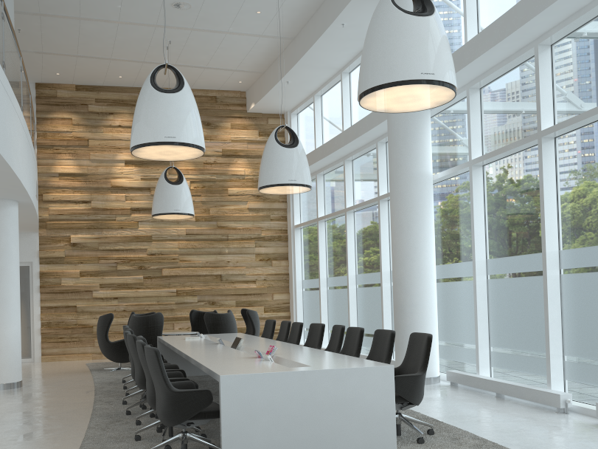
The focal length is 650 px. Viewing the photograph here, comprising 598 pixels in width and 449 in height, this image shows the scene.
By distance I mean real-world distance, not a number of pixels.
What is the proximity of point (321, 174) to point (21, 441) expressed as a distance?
10406 millimetres

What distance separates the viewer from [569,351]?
24.6 ft

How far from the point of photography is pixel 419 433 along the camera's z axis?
5.73 meters

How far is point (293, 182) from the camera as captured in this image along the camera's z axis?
33.8ft

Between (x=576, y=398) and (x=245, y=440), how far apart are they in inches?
167

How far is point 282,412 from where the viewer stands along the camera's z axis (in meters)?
5.19

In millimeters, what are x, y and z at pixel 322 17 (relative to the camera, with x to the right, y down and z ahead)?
(423, -3762, 12388)

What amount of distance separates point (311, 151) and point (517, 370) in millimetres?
8978

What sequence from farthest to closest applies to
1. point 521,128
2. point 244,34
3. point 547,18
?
point 244,34 → point 521,128 → point 547,18

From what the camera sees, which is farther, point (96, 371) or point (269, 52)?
point (269, 52)

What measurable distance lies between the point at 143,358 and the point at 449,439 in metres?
2.90

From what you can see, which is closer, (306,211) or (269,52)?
(269,52)

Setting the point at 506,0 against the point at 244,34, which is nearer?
the point at 506,0

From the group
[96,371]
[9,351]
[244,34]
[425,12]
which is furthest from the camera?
[244,34]

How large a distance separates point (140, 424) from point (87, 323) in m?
9.33

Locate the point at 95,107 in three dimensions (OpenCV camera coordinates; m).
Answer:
(-4.99, -2.85, 16.18)

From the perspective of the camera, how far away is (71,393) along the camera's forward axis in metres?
9.61

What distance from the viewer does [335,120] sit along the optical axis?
14.9 metres

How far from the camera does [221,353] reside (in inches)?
285

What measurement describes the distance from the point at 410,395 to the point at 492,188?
426 centimetres

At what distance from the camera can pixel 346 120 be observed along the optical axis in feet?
46.3

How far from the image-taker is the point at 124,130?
16329mm

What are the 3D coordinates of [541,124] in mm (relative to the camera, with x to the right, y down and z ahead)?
(2825, -1153, 7875)
